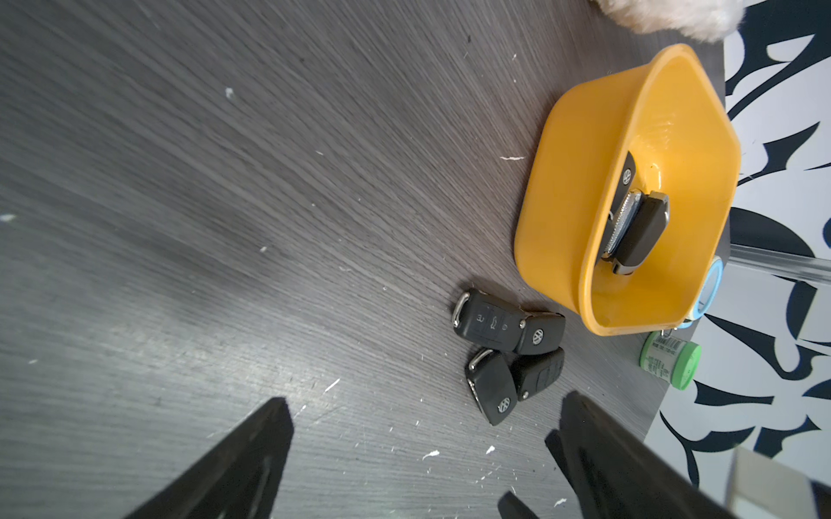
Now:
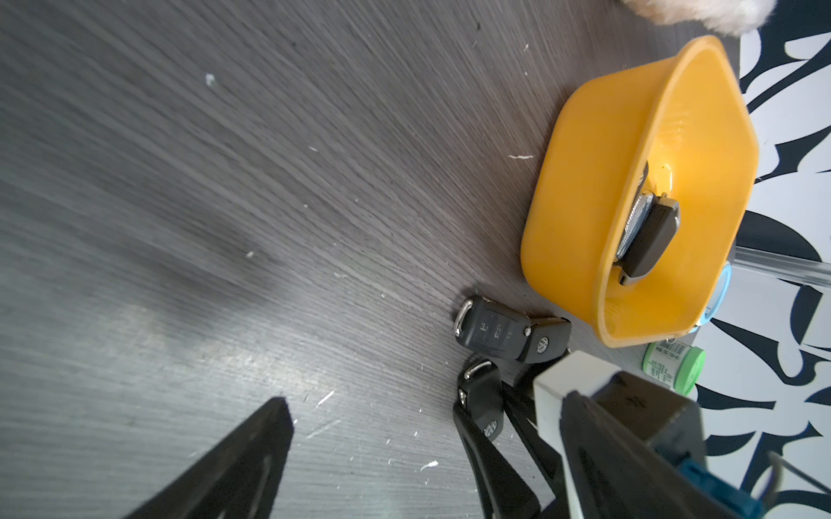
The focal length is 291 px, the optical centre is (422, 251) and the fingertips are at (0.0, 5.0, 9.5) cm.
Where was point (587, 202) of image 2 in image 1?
[572, 199]
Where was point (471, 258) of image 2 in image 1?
[467, 254]
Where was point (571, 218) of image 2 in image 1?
[559, 216]
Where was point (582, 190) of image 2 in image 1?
[568, 188]
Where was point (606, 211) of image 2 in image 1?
[589, 209]
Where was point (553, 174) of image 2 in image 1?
[542, 174]
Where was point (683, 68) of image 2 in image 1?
[656, 74]
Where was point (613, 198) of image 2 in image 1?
[594, 196]
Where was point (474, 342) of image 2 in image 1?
[471, 332]
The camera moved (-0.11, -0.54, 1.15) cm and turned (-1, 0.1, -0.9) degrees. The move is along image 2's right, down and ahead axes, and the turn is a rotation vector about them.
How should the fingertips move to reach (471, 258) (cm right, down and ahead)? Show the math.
In image 1: (467, 254)
Lens distortion: small
Without the rotation = (467, 254) rotated by (1, -0.1, 0.9) degrees = (466, 250)
Shift in y = 250 - 258 = -8 px, too small to triangulate
Estimated depth ≈ 18.6 cm
Right of the camera = (x - centre x) · depth / focal length = (471 - 422) · 18.6 / 291 = 3.1 cm
Down from the camera = (y - centre y) · depth / focal length = (258 - 251) · 18.6 / 291 = 0.4 cm
From the fingertips = (right, down, depth) - fingertips = (3.1, 0.4, 18.6) - (0.0, 5.0, 9.5) = (3.1, -4.6, 9.1) cm
Is that point where the fingertips would close? no
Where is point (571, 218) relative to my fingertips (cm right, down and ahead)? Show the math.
In image 1: (559, 216)
Lens distortion: small
Without the rotation = (559, 216) rotated by (1, -0.1, 0.9) degrees = (559, 213)
Shift in x = 559 - 571 = -12 px
Pixels from centre = 559 - 422 = 137 px
Depth = (focal length · move right - pixels from centre · move ahead) / shift = (291 · (-0.11) - 137 · 1.15) / (-12) = (-32.01 - 157.55) / (-12) = -189.56 / (-12) = 15.8 cm
Right of the camera = (x - centre x) · depth / focal length = (571 - 422) · 15.8 / 291 = 8.1 cm
Down from the camera = (y - centre y) · depth / focal length = (218 - 251) · 15.8 / 291 = -1.8 cm
From the fingertips = (right, down, depth) - fingertips = (8.1, -1.8, 15.8) - (0.0, 5.0, 9.5) = (8.1, -6.8, 6.3) cm
Is that point where the fingertips would close? no
